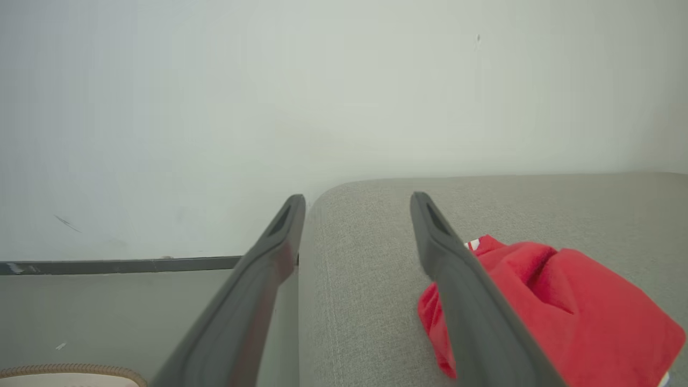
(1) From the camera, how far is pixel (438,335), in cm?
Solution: 21.0 centimeters
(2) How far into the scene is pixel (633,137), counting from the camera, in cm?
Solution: 56.5 centimeters
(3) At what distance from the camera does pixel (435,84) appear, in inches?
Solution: 18.2 inches
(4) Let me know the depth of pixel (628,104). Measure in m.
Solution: 0.512 meters
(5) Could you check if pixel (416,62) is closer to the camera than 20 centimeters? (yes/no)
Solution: No
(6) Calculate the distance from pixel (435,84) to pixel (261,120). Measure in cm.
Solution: 31.2 centimeters
